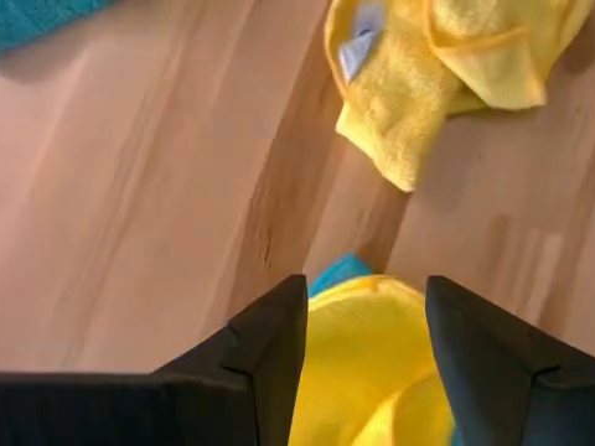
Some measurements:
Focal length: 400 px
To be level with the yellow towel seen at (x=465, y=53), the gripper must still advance one hundred twenty-seven millimetres.
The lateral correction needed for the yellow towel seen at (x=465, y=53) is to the right.
